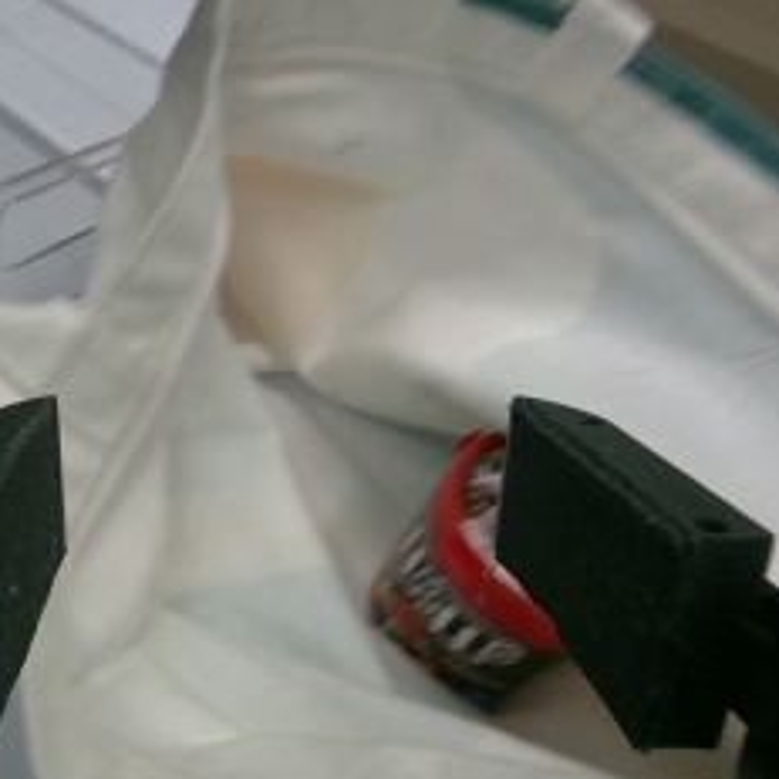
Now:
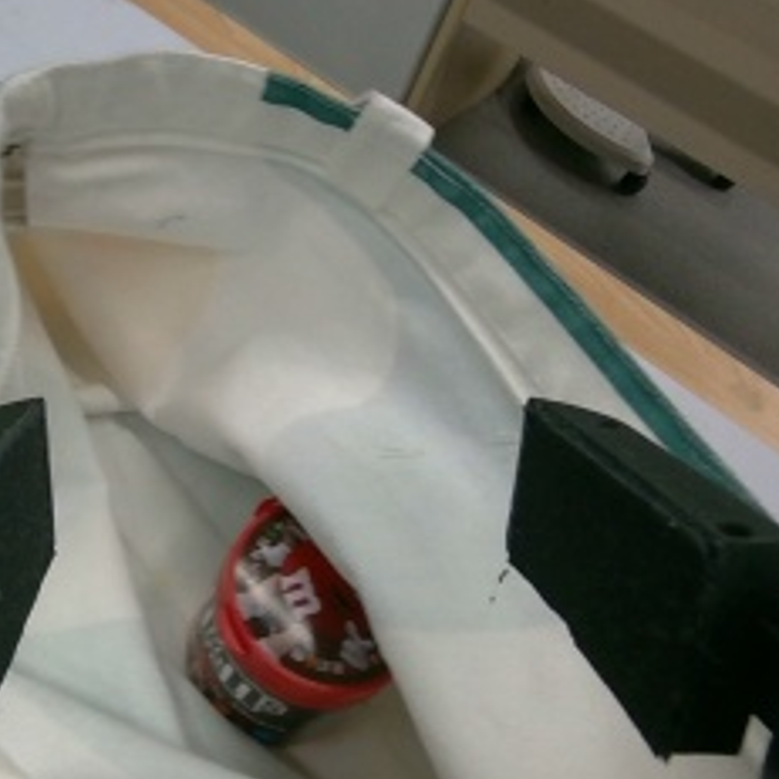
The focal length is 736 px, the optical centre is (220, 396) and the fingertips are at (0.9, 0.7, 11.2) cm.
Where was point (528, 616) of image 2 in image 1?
out of view
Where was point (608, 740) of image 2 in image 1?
out of view
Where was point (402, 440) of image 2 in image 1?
[622, 360]
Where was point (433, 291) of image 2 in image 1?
[641, 205]
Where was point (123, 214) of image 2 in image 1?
[302, 137]
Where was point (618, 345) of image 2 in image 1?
out of view
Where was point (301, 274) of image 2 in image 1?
[483, 204]
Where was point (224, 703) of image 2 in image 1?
[432, 659]
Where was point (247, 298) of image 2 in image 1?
[419, 236]
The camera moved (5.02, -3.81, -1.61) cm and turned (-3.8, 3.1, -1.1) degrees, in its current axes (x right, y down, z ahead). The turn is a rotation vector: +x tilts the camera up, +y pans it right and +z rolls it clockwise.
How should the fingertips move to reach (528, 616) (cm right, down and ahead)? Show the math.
In image 1: out of view, so can't triangulate
Depth by eye ≈ 19.5 cm
Right of the camera = (x - centre x) × depth / focal length = (528 - 220) × 19.5 / 736 = 8.2 cm
Down from the camera = (y - centre y) × depth / focal length = (616 - 396) × 19.5 / 736 = 5.8 cm
Offset = (right, down, depth) - fingertips = (8.2, 5.8, 19.5) - (0.9, 0.7, 11.2) = (7.3, 5.1, 8.3) cm
Would closing now pinch that exact spot? no
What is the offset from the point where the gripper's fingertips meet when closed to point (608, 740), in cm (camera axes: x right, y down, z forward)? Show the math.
In image 1: out of view, so can't triangulate
Depth by eye ≈ 17.2 cm
Right of the camera = (x - centre x) × depth / focal length = (608 - 220) × 17.2 / 736 = 9.1 cm
Down from the camera = (y - centre y) × depth / focal length = (740 - 396) × 17.2 / 736 = 8.0 cm
Offset = (right, down, depth) - fingertips = (9.1, 8.0, 17.2) - (0.9, 0.7, 11.2) = (8.2, 7.3, 6.0) cm
Would closing now pinch that exact spot? no
